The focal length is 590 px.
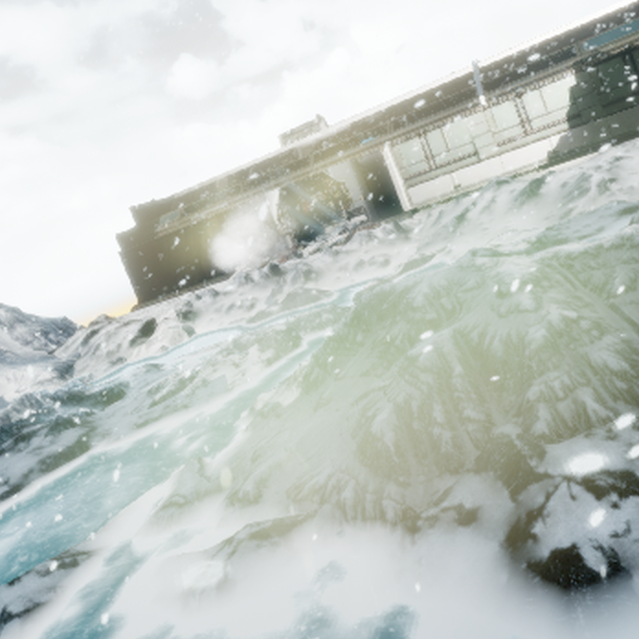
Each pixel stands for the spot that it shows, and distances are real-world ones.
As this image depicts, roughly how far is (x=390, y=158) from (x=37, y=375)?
1545cm

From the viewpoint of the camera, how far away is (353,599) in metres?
5.34

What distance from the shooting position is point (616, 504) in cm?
461

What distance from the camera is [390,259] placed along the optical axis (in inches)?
741

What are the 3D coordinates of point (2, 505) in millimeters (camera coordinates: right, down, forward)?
(-5612, 3205, 10753)

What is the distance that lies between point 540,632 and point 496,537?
810 millimetres

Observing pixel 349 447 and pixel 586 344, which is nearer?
pixel 586 344

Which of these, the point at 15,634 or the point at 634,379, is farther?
the point at 15,634

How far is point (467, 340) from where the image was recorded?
264 inches

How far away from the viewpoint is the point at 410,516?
5.76 m

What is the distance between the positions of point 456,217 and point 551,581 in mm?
14972

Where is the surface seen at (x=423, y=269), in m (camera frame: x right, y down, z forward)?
(2.98, -1.56, 17.06)

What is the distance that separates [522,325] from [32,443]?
10.6 metres

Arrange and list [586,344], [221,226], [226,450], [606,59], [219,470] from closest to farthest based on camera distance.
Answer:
[586,344] → [219,470] → [226,450] → [606,59] → [221,226]

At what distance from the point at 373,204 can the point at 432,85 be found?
5.87 metres

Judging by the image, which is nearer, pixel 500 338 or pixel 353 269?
pixel 500 338

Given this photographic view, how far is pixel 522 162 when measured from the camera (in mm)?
20927

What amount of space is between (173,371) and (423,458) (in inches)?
435

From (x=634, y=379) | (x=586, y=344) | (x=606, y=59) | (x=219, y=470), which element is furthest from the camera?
(x=606, y=59)

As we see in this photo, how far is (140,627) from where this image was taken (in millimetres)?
6127

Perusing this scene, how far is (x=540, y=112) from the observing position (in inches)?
793

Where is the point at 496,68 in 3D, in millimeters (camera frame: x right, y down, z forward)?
(6985, -9975, 22281)

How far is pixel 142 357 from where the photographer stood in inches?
795
